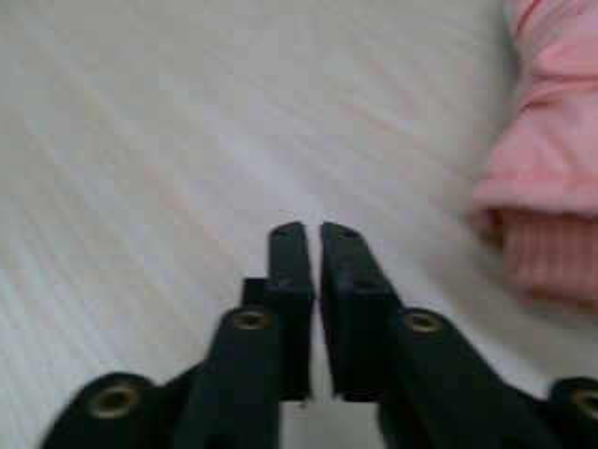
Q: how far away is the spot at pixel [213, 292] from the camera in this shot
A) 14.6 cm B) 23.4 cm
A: A)
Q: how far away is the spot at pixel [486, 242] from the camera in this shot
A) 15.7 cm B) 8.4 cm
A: A)
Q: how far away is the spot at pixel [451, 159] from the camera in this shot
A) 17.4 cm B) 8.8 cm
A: A)
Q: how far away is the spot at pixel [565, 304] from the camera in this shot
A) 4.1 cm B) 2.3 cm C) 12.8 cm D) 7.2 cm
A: C)
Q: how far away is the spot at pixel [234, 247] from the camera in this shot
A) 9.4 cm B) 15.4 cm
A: B)
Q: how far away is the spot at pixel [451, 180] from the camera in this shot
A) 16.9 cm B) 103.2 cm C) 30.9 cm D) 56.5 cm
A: A)
